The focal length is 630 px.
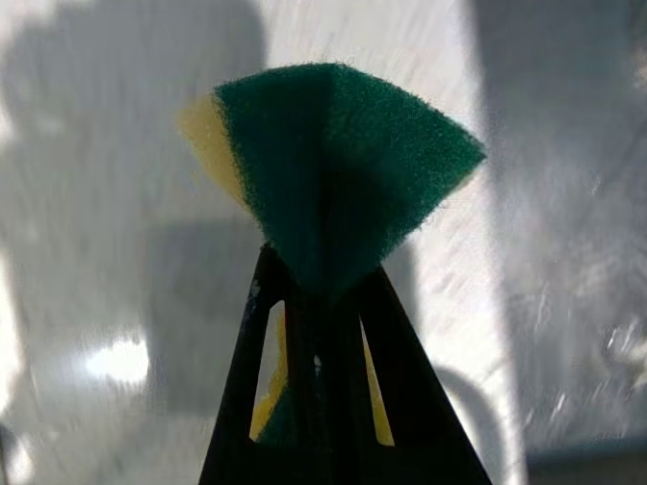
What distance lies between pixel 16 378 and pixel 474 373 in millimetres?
135

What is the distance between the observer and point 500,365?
7.62 inches

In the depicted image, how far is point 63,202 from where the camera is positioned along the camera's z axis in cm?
17.6

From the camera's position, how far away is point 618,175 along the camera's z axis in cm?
43.1

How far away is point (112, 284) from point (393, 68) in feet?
0.341

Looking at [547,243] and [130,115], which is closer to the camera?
[130,115]

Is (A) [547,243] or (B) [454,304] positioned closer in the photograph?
(B) [454,304]

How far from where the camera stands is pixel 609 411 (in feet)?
1.355

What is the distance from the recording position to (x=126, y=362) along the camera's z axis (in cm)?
17.9

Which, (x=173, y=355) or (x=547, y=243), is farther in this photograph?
(x=547, y=243)

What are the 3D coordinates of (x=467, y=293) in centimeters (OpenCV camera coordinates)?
(4.2, 1.5, 19.0)

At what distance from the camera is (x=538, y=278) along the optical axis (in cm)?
41.5

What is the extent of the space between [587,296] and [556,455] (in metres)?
0.104

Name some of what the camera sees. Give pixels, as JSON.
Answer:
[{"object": "green-and-yellow sponge", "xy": [331, 168]}]

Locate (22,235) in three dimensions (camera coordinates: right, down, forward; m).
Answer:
(-0.087, -0.002, 0.175)

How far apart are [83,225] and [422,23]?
11.5 centimetres

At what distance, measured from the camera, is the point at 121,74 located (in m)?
0.179

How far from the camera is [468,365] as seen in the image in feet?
0.620
